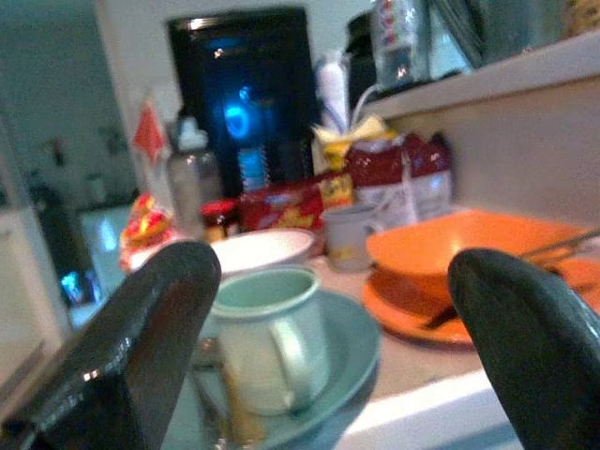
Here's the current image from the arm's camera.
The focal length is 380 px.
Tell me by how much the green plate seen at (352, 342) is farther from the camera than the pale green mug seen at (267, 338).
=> 6.7 cm
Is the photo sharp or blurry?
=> Blurry
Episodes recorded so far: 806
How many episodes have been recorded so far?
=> 806 episodes
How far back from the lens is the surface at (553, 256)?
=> 33.9 cm
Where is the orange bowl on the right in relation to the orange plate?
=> The orange bowl is on top of the orange plate.
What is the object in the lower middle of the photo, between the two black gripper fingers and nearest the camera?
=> Mug
